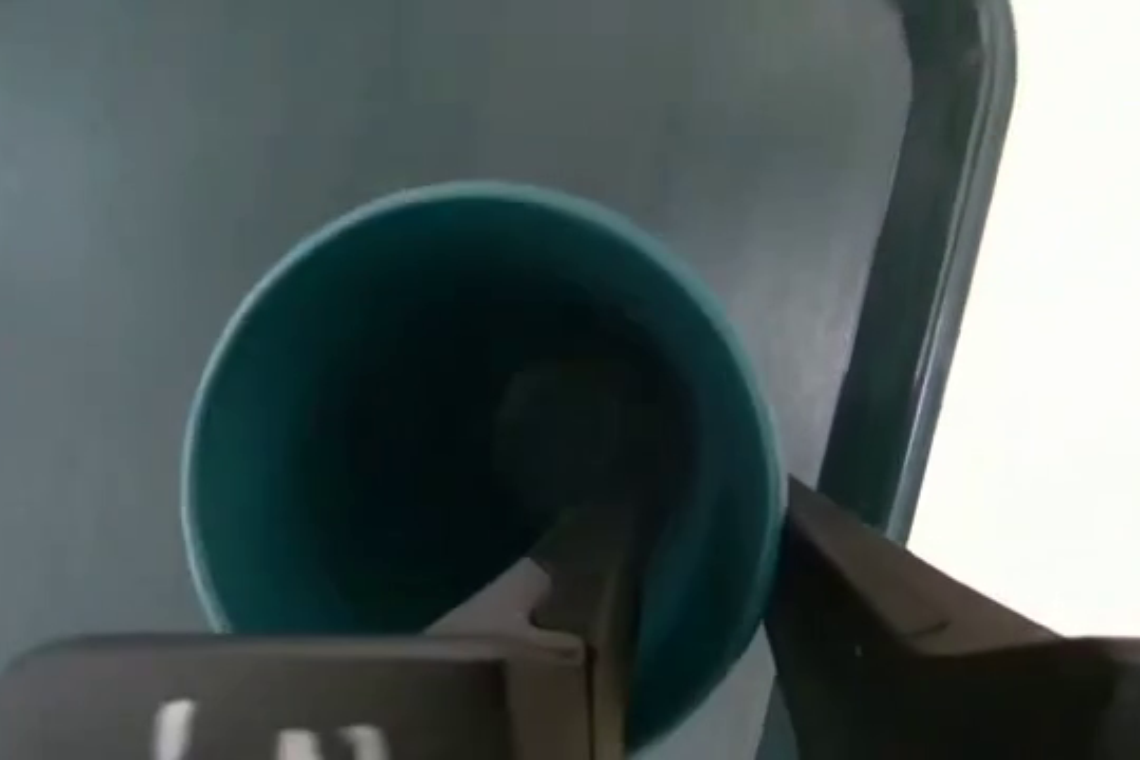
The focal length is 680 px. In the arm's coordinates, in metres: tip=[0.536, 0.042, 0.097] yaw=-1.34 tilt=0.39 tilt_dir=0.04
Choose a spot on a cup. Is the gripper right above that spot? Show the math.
Cup: at (467, 283)
Going straight down, the gripper lands at: (648, 455)
Offset right in the image ≈ -0.039 m
Offset up in the image ≈ 0.036 m
Image right, in the arm's axes = (cos(yaw), sin(yaw)) = (cos(-1.34), sin(-1.34)) = (0.229, -0.973)
Image up, in the arm's axes = (-sin(yaw), cos(yaw)) = (0.973, 0.229)
Move = offset right × image right + offset up × image up = -0.039 × (0.229, -0.973) + 0.036 × (0.973, 0.229) = (0.026, 0.046) m
Target = tip + move = (0.536, 0.042) + (0.026, 0.046) = (0.562, 0.088) m
Distance to move = √(0.026² + 0.046²) = 0.053 m
Lined up (within 0.02 m)? 0.053 ≥ 0.02, so no
